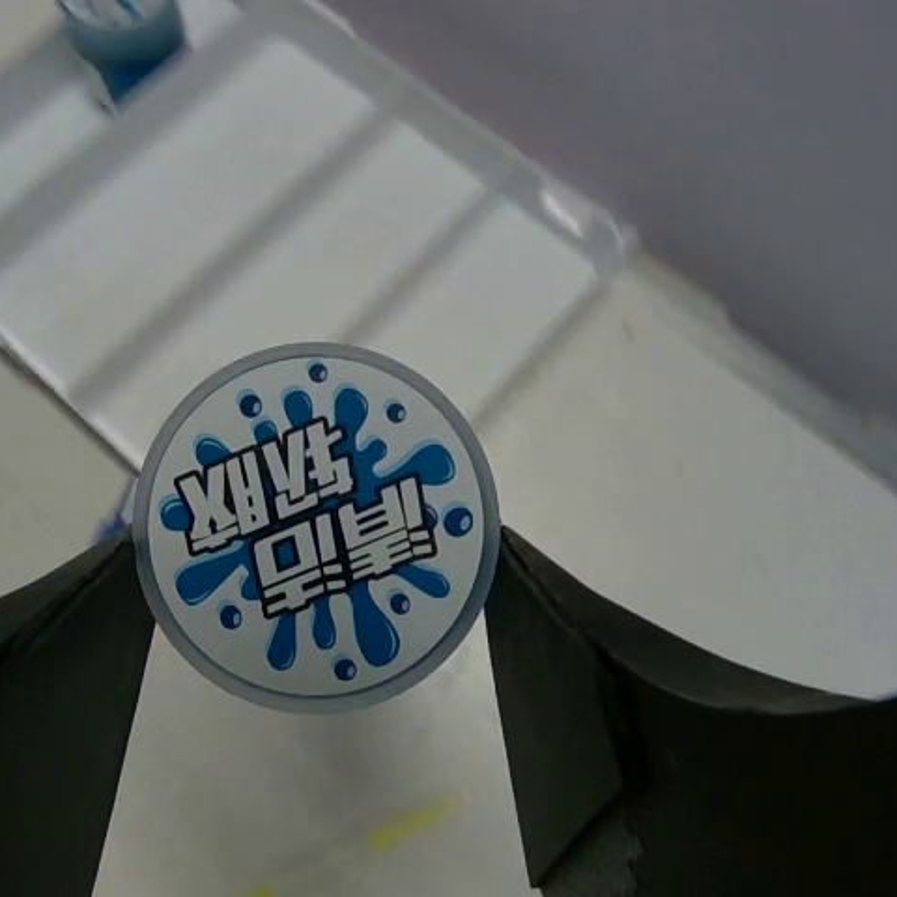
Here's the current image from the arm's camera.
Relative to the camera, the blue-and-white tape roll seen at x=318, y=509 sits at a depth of 4.9 in.
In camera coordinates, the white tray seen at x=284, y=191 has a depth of 16.5 in.
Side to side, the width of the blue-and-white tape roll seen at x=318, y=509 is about 2.4 in.
